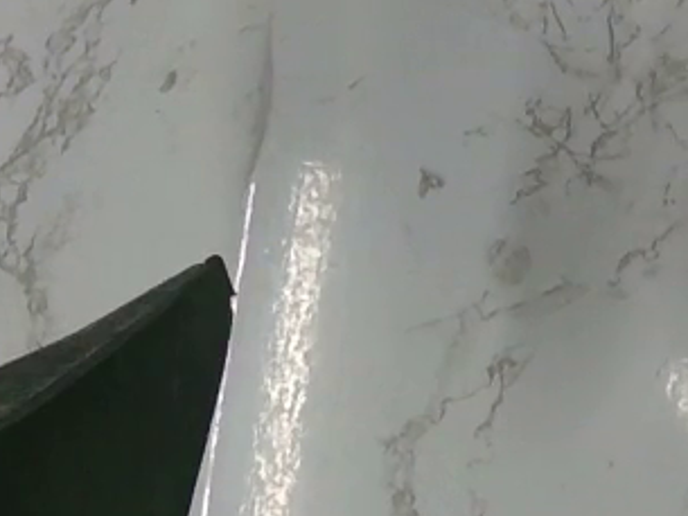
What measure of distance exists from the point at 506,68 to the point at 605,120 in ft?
0.10

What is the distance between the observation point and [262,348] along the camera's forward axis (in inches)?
10.67

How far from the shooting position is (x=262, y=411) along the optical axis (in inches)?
10.74

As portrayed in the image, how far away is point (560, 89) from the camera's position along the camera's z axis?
239mm

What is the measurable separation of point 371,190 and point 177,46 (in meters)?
0.07

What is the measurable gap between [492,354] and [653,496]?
59 mm

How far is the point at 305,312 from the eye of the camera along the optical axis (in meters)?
0.27

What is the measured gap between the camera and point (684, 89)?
22.9 centimetres

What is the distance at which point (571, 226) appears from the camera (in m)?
0.24

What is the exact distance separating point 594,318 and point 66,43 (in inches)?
7.03

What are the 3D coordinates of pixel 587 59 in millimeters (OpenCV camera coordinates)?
(68, -55, 236)

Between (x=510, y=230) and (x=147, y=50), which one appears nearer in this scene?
(x=510, y=230)

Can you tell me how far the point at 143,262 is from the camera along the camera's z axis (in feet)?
0.92

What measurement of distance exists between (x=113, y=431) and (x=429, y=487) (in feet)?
0.54

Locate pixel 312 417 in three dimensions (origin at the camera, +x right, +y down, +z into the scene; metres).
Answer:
(-0.008, 0.046, 0.269)

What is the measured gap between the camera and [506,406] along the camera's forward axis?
0.25 m

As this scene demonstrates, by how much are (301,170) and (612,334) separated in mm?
101

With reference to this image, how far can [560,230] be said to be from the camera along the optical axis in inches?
9.56

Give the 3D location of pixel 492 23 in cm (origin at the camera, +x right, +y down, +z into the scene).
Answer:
(4.2, -6.6, 24.2)

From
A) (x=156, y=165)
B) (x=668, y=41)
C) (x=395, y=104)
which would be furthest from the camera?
(x=156, y=165)

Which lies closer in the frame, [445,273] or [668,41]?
[668,41]

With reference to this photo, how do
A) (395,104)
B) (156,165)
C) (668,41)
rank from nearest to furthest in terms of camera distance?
(668,41)
(395,104)
(156,165)
